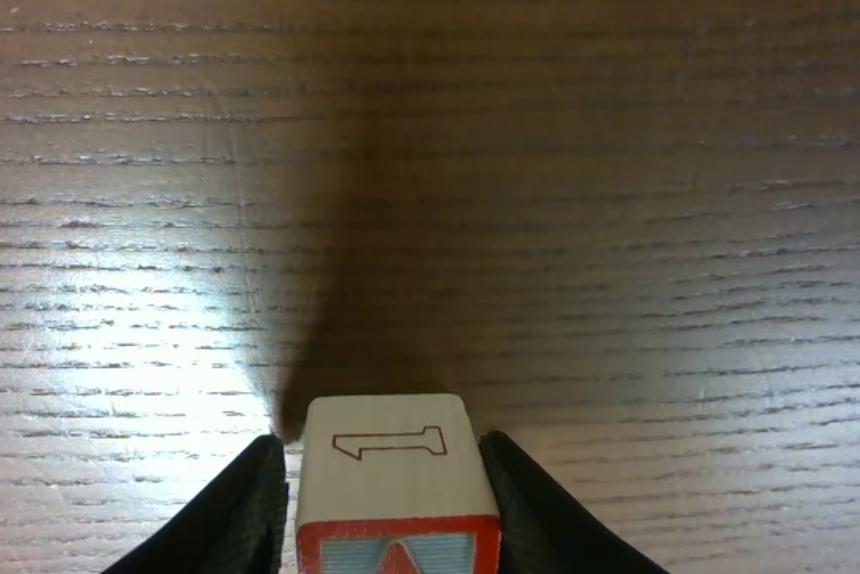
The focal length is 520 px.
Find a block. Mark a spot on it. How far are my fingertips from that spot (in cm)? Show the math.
Where the fingertips would meet: pixel (373, 474), depth ≈ 9.5 cm
Block: pixel (398, 515), depth ≈ 7.2 cm
Forward = object depth − fingertip depth = 7.2 − 9.5 = -2.3 cm
Right of the fingertips ≈ 0.4 cm
Down from the fingertips ≈ -0.3 cm
Distance = √(forward² + right² + down²) = √((-2.3)² + 0.4² + (-0.3)²) = 2.4 cm
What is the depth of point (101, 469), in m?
0.102
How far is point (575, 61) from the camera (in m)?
0.078
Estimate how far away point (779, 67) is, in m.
0.080
